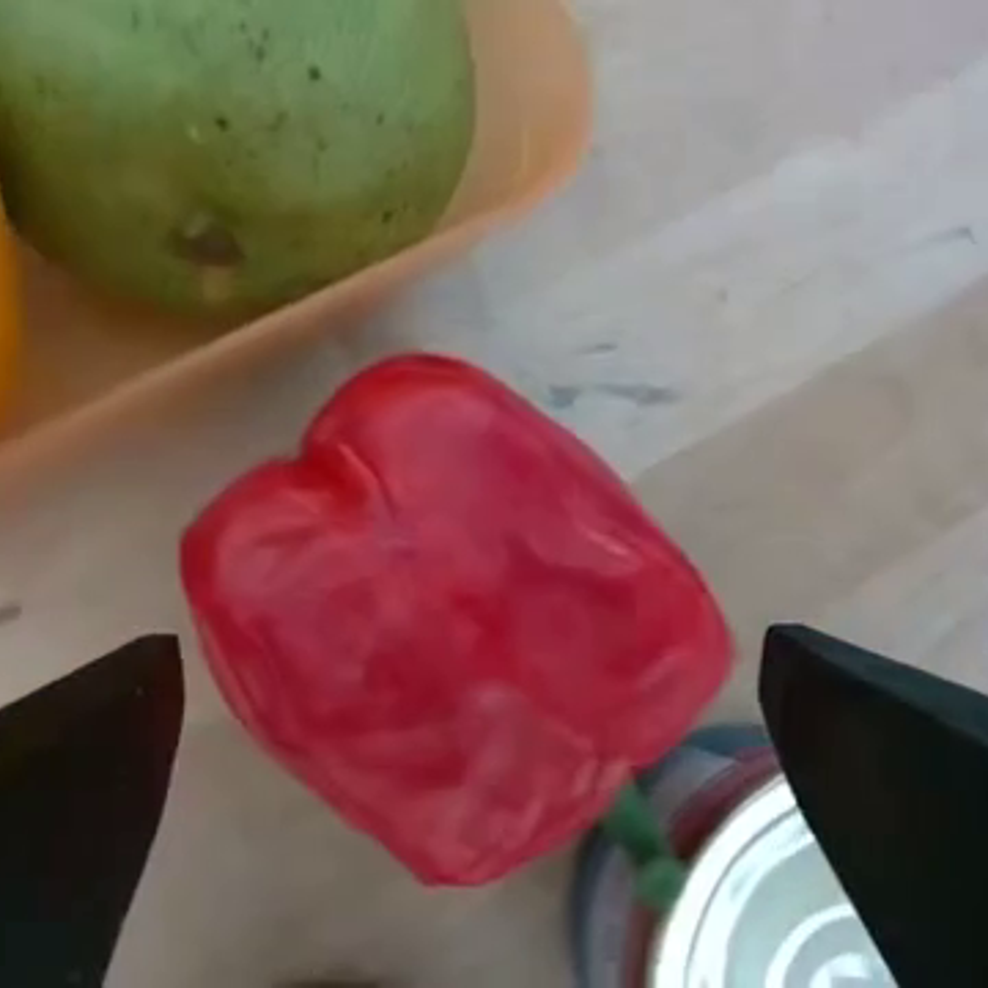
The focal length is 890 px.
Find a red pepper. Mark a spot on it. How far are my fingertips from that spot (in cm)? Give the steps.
Where the fingertips would meet: at (468, 658), depth ≈ 11.0 cm
Red pepper: at (445, 610), depth ≈ 11.8 cm
Ahead = object depth - fingertip depth = 11.8 - 11.0 = 0.8 cm
Right of the fingertips ≈ -0.2 cm
Down from the fingertips ≈ -0.5 cm
Distance = √(ahead² + right² + down²) = √(0.8² + (-0.2)² + (-0.5)²) = 1.0 cm
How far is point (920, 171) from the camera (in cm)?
20.9
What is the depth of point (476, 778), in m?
0.12
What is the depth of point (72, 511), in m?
0.17
